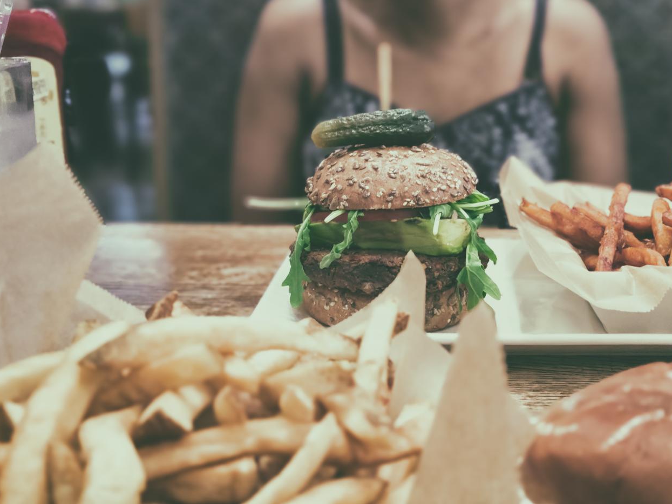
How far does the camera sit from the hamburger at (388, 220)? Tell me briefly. It's about 618 mm away.
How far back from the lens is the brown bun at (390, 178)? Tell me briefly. Somewhere near 618 mm.
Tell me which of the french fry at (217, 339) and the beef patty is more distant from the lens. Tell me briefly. That would be the beef patty.
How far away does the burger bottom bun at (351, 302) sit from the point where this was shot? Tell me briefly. Approximately 621 mm.
